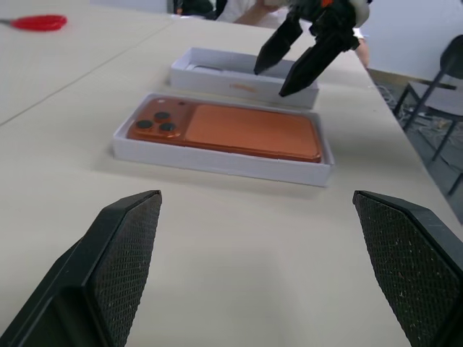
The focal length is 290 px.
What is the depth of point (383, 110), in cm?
36.4
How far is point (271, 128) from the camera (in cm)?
25.3
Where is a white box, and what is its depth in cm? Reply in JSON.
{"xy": [232, 65], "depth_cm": 41.2}
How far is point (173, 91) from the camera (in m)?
0.348
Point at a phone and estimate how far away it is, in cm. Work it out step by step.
Pixel: (169, 121)
Opposite edges: (138, 116), (319, 140)
Span in the image = √((319 − 138)² + (140 − 116)²) = 183 px
Actual span ≈ 15.6 cm
Distance = focal length × actual span ÷ span in the image = 290 × 15.6 ÷ 183 = 24.7 cm
